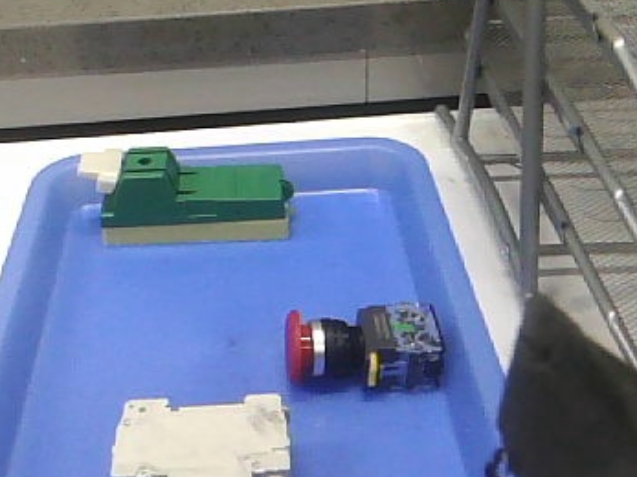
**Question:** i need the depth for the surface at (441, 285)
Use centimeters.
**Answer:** 49.6 cm, roughly.

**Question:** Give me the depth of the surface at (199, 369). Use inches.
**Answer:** Estimated at 18.9 in.

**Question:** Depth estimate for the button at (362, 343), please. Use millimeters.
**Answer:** About 458 mm from the camera.

